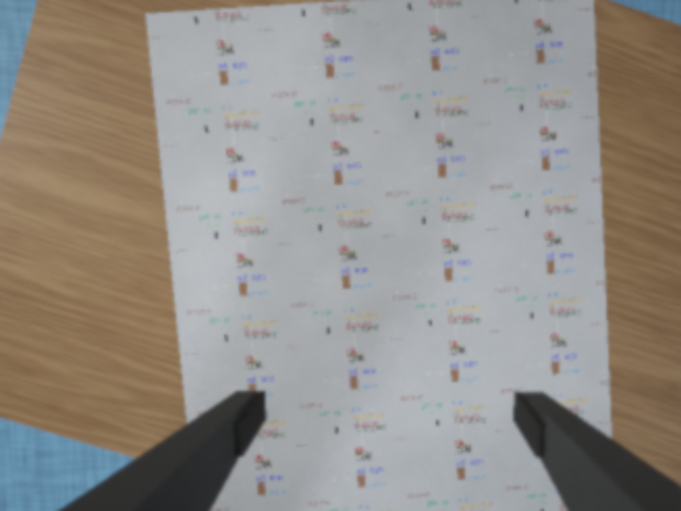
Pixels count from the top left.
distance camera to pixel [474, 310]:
0.244 m
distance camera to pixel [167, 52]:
0.256 m
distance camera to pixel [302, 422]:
0.252 m
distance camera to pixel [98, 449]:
0.261 m
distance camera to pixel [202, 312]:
0.255 m
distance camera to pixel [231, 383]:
0.255 m
